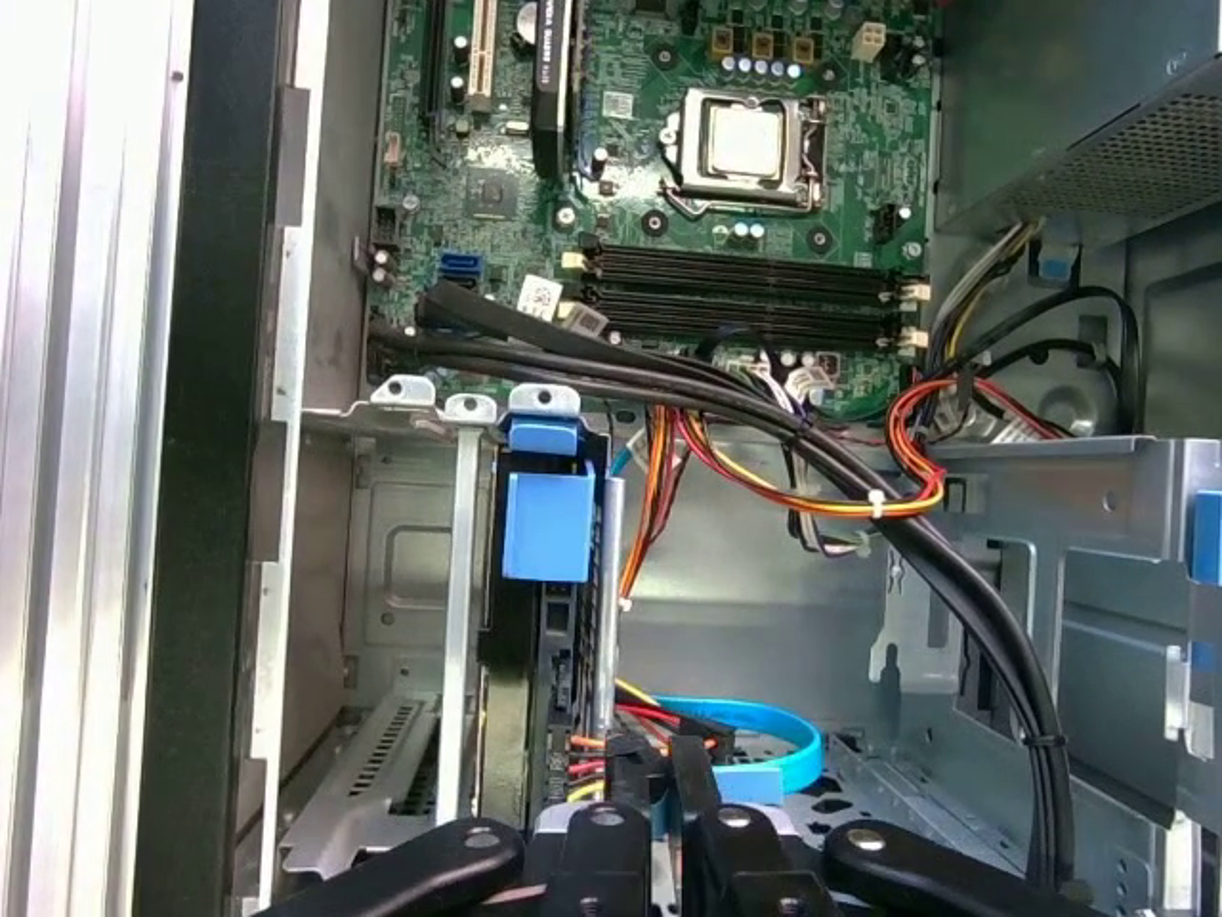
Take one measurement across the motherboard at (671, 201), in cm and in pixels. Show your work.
Real span ≈ 24.5 cm
Edge pixels: (375, 192), (924, 209)
Apparent span = sqrt((924 - 375)^2 + (209 - 192)^2) = 549 px
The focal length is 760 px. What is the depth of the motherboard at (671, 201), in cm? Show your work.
Distance = focal length * real span / apparent span = 760 * 24.5 / 549 = 33.9 cm
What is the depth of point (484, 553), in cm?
19.1
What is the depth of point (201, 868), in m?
0.16
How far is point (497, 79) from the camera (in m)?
0.32
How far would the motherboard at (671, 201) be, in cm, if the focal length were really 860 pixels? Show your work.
Distance = focal length * real span / apparent span = 860 * 24.5 / 549 = 38.4 cm
